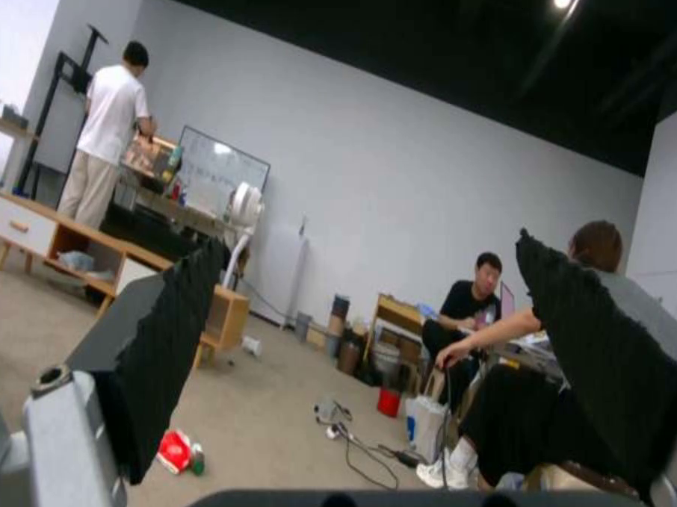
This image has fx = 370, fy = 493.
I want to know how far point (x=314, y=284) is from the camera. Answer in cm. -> Its depth is about 532.9 centimeters.
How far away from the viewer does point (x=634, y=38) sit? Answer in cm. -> Its depth is about 478.0 centimeters.
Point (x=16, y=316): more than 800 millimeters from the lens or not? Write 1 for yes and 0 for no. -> 1
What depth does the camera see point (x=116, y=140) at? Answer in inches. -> Roughly 121.5 inches.
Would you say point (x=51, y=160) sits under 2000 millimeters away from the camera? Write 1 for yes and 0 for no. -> 0
